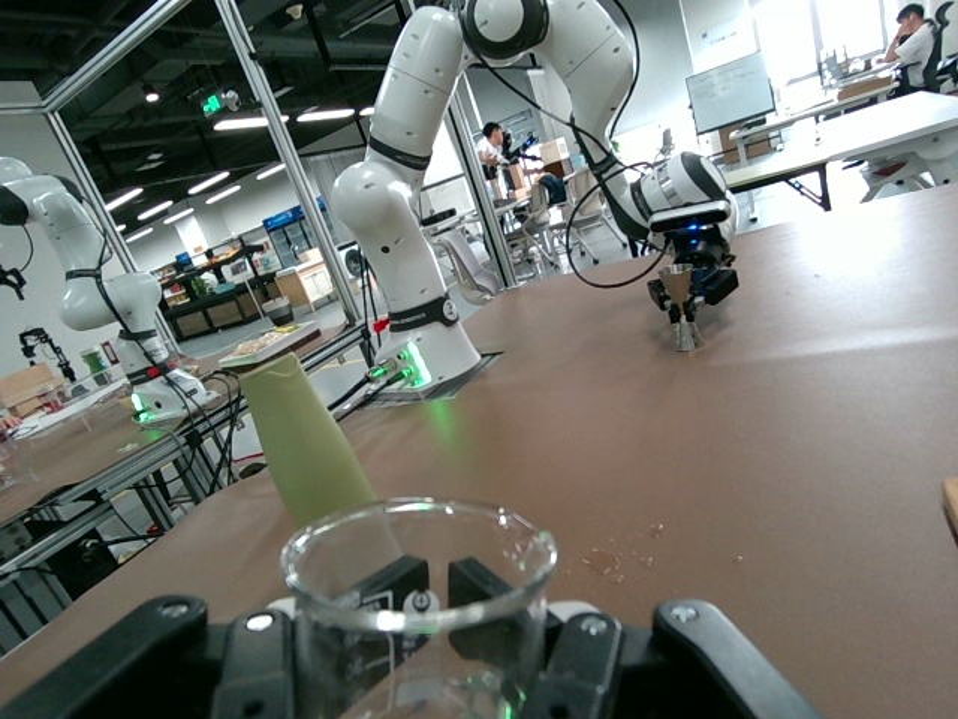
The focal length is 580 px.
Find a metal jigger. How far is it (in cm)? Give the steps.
Position in the image: (677, 276)
Endpoints: (675, 264), (684, 350)
Span in the image = √((684 − 675)² + (350 − 264)²) = 86 px
True span ≈ 12.3 cm
Distance = focal length × true span ÷ span in the image = 580 × 12.3 ÷ 86 = 83.0 cm
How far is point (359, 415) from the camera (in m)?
1.04
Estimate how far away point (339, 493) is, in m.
0.48
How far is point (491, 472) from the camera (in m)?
0.68
